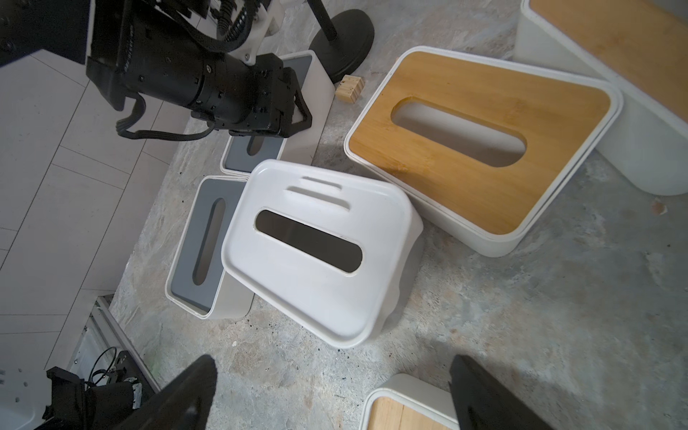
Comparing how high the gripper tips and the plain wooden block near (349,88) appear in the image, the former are lower.
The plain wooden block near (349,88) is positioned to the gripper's right.
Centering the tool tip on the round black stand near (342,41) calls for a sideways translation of 0.011 metres right.
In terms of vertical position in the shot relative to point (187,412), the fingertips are further up.
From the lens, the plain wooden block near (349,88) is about 0.340 metres away.
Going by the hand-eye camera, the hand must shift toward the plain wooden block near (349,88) up.
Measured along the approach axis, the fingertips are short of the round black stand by 0.392 metres.
